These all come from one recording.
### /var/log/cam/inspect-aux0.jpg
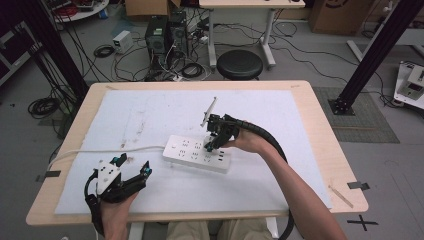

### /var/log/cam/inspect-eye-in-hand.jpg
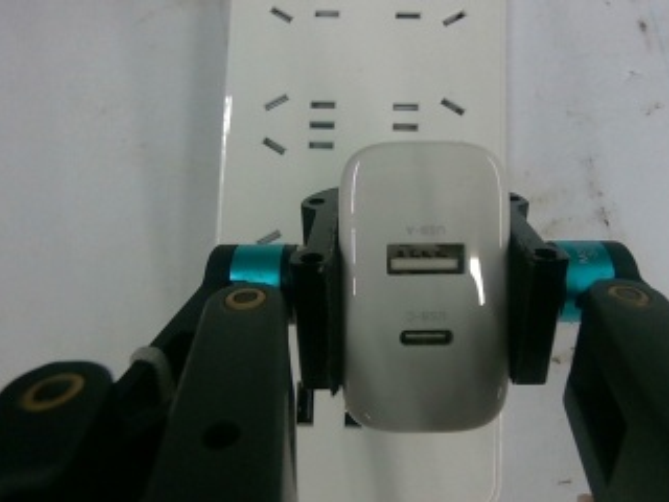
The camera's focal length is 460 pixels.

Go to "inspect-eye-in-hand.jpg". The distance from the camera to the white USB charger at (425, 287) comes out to 9.0 centimetres.
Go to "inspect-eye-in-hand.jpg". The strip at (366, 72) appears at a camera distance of 13.9 centimetres.
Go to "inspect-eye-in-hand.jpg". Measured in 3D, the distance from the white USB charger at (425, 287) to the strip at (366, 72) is 8.0 centimetres.
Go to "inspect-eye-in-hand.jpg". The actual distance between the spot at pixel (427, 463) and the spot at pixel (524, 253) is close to 7.5 centimetres.
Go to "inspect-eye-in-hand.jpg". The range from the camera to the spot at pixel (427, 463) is 12.8 centimetres.
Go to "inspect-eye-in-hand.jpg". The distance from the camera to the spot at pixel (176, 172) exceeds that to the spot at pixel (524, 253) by 9.0 centimetres.
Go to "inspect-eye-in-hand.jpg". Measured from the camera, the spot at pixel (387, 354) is 9.1 centimetres away.
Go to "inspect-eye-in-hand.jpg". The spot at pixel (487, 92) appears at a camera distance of 13.4 centimetres.
